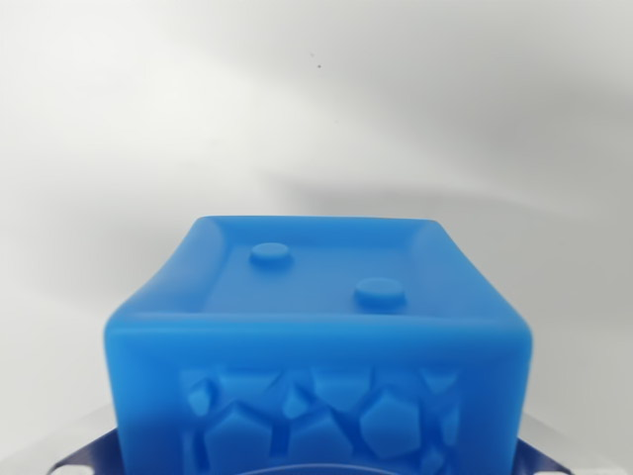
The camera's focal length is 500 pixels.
How far into the scene is the spot at (517, 253), counting from the camera in metres?
Somewhere near 0.161 m.
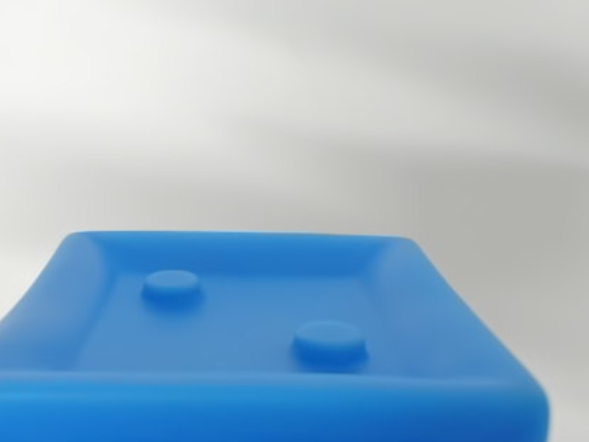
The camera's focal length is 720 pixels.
How far into the scene is the spot at (151, 258), counting from the camera in metres?
Somewhere near 0.102 m.
